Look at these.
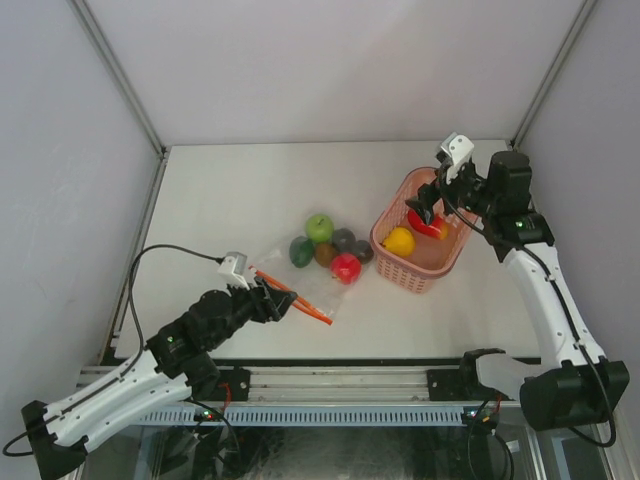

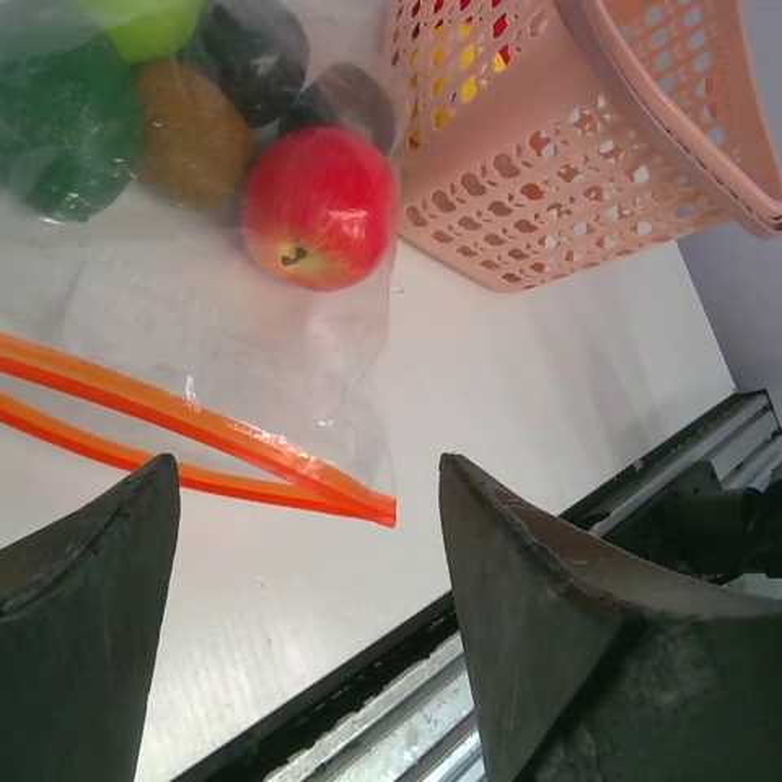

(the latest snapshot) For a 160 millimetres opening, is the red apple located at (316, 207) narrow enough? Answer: yes
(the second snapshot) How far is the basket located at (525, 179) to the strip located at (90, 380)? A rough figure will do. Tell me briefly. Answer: Around 249 millimetres, point to point.
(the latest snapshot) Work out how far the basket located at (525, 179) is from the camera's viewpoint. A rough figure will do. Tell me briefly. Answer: It's about 333 millimetres away.
